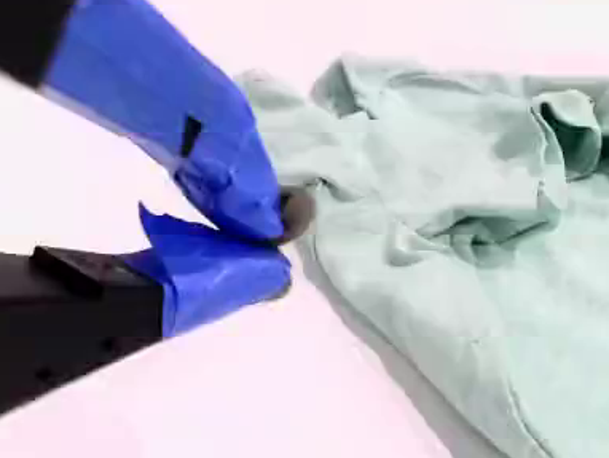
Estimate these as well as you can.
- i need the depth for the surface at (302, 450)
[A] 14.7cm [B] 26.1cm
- A
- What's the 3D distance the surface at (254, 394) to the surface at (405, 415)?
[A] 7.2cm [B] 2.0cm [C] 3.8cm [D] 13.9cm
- C
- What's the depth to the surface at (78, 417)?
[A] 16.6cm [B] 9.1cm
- A
